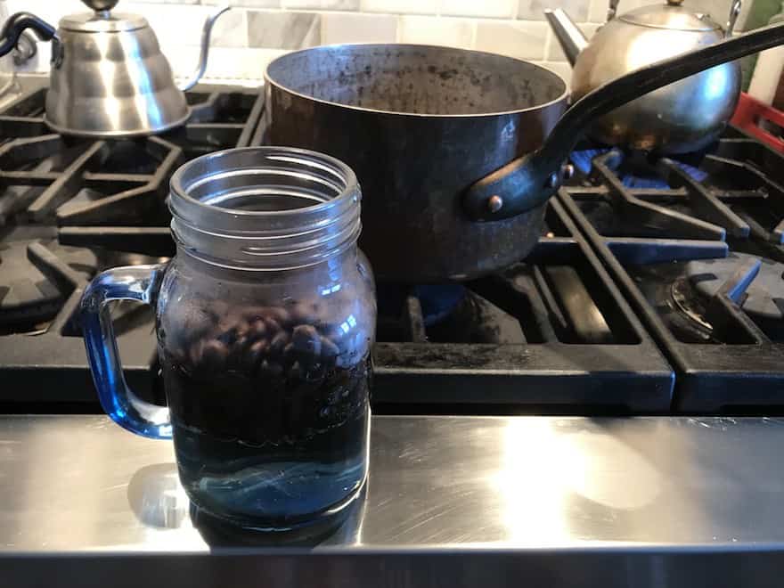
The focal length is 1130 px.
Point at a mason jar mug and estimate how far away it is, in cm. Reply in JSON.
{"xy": [255, 337], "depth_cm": 43.6}
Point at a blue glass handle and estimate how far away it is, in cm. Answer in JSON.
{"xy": [109, 353], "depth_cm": 46.4}
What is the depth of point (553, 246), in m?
0.63
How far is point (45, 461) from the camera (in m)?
0.48
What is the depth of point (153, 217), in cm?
67.5
